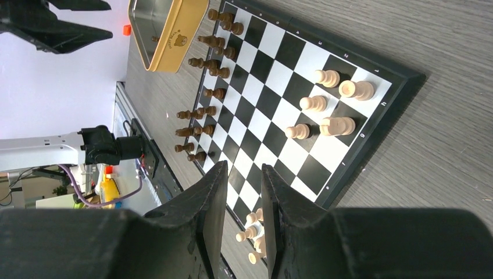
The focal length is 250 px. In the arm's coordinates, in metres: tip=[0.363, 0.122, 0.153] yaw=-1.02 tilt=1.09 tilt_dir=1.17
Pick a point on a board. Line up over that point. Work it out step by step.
Board: at (273, 70)
Where the gripper would land: (345, 152)
Error right in the picture: about -0.090 m
Error up in the picture: about 0.088 m
Picture right, in the arm's axes = (cos(yaw), sin(yaw)) = (cos(-1.02), sin(-1.02)) = (0.523, -0.852)
Picture up, in the arm's axes = (-sin(yaw), cos(yaw)) = (0.852, 0.523)
Move = error right * picture right + error up * picture up = -0.090 * (0.523, -0.852) + 0.088 * (0.852, 0.523) = (0.028, 0.123) m
Target = tip + move = (0.363, 0.122) + (0.028, 0.123) = (0.391, 0.245) m
Length of the move = sqrt(0.028^2 + 0.123^2) = 0.126 m
Lined up to begin with (within 0.02 m)? 0.126 >= 0.02, so no
